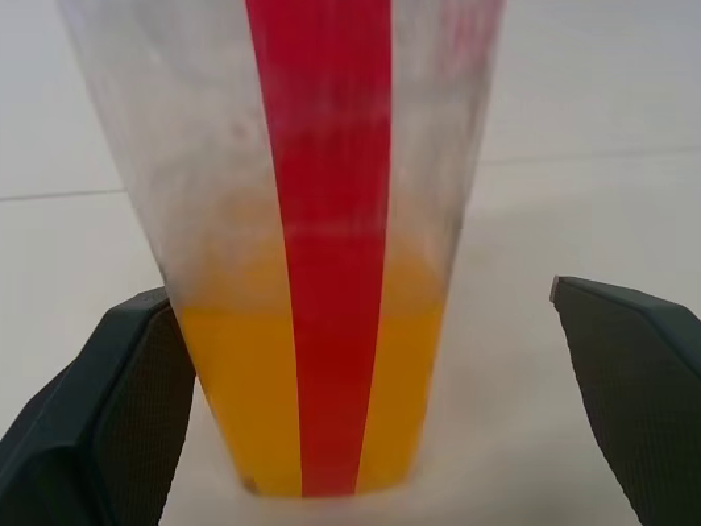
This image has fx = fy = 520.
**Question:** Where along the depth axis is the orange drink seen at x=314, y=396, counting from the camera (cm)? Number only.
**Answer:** 8.2

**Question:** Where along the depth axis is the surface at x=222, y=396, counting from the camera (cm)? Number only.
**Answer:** 8.4

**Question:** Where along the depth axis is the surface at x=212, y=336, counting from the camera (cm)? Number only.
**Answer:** 7.3

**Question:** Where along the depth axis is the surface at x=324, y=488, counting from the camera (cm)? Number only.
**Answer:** 10.9

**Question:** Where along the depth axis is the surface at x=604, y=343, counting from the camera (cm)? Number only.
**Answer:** 8.5

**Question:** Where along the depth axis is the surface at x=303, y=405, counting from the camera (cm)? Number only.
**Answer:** 8.4

